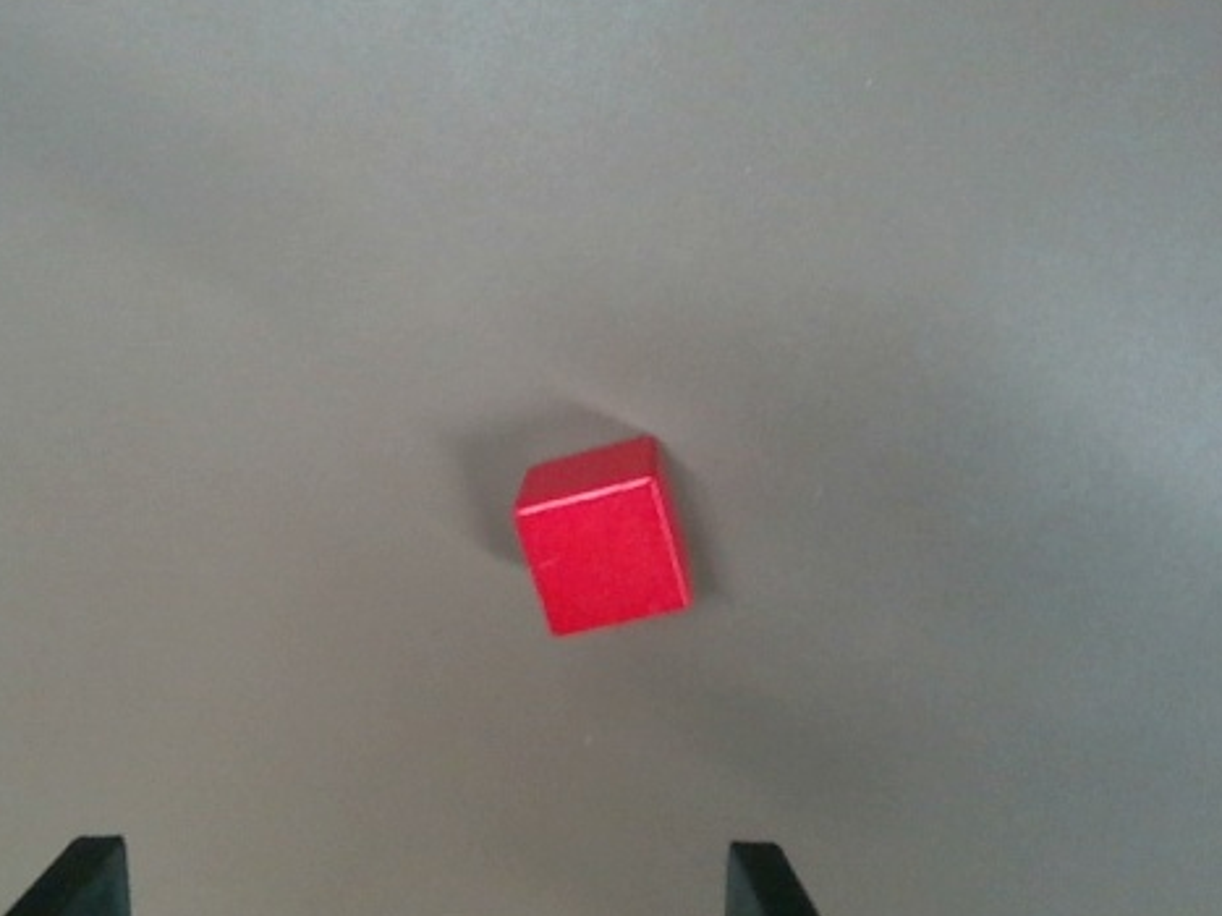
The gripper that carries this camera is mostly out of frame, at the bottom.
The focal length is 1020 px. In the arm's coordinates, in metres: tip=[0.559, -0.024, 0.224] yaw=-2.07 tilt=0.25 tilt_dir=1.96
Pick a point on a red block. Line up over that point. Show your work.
Red block: at (592, 511)
Going straight down, the gripper lands at: (546, 559)
Gap right in the image ≈ 0.015 m
Gap up in the image ≈ 0.017 m
Image right, in the arm's axes = (cos(yaw), sin(yaw)) = (cos(-2.07), sin(-2.07)) = (-0.479, -0.878)
Image up, in the arm's axes = (-sin(yaw), cos(yaw)) = (0.878, -0.479)
Move = gap right · image right + gap up · image up = 0.015 · (-0.479, -0.878) + 0.017 · (0.878, -0.479) = (0.008, -0.021) m
New position = tip + move = (0.559, -0.024) + (0.008, -0.021) = (0.567, -0.045) m
Length of the move = √(0.008² + (-0.021)²) = 0.022 m
Lined up before the move (within 0.02 m)? 0.022 ≥ 0.02, so no
